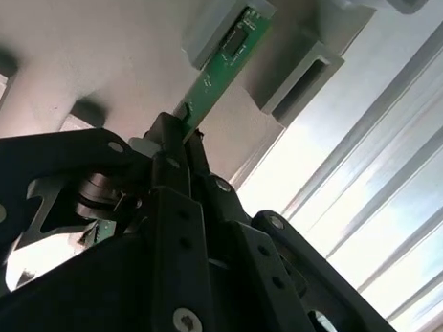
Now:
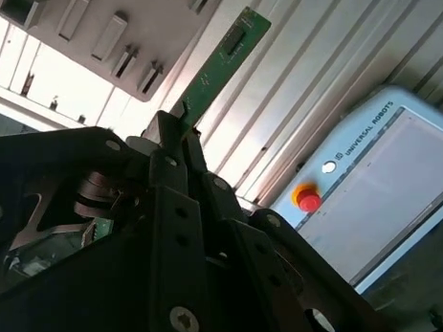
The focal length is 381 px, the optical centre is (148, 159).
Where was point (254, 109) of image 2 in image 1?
[365, 274]
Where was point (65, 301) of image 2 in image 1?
on the gripper
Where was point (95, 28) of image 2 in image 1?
hidden
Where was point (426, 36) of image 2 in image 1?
out of view
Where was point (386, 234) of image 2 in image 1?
out of view
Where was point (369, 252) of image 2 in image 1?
out of view
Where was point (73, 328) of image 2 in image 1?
on the gripper
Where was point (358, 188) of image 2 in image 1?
out of view
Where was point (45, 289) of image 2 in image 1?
on the gripper
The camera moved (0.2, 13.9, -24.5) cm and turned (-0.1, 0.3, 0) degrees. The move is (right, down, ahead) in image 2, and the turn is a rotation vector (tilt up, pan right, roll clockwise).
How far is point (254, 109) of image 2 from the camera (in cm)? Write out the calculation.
In image 1: (365, 274)
Lens distortion: small
Without the rotation = (365, 274) rotated by (0.1, -0.3, 0) degrees = (362, 273)
Parallax in y = 273 - 109 = 164 px
Pixels from centre = 273 - 159 = 114 px
Depth = (focal length * move down - pixels from centre * move ahead) / parallax = (381 * 13.9 - 114 * (-24.5)) / 164 = (5295.9 - (-2793)) / 164 = 8088.9 / 164 = 49.3 cm
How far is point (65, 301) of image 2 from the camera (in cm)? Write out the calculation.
In image 1: it moves with the camera, so can't triangulate
Depth by eye ≈ 6.7 cm
